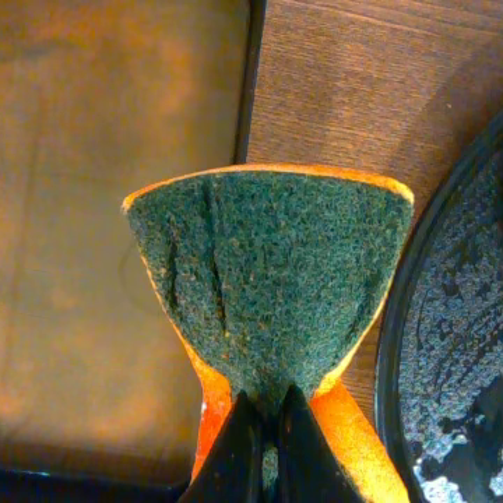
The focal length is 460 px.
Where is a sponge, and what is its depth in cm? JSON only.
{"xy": [271, 239], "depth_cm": 8.8}
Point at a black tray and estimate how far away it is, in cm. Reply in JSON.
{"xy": [486, 384], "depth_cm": 23.4}
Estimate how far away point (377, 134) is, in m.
0.223
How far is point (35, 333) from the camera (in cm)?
22.7
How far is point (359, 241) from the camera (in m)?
0.092
